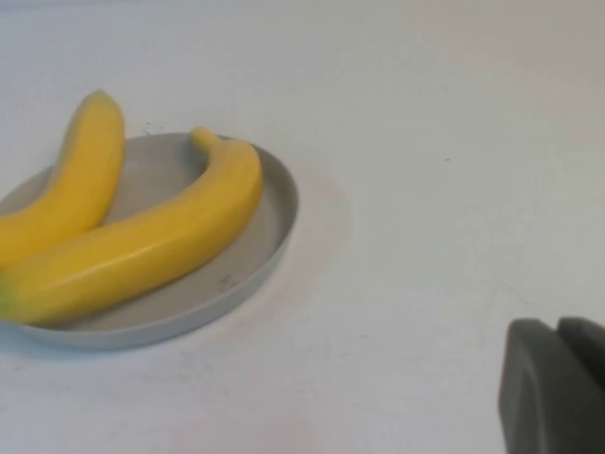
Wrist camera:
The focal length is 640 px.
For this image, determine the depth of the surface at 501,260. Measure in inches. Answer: 14 in or so.
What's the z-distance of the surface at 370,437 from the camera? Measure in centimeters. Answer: It's roughly 27 cm from the lens.
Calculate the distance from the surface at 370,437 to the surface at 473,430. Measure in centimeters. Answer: About 4 cm apart.
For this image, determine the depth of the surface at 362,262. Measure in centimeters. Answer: Around 35 cm.
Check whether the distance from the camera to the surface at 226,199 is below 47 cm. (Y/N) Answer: Y
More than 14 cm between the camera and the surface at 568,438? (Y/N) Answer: N
